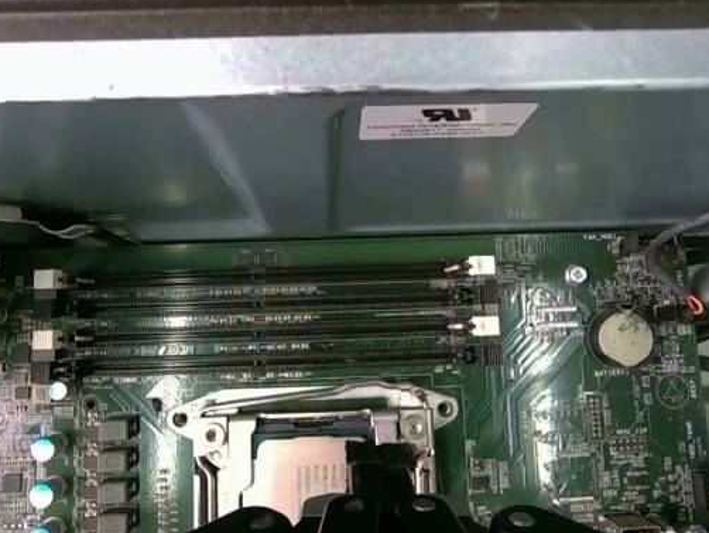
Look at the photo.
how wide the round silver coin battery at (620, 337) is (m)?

0.023m

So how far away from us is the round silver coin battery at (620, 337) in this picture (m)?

0.199m

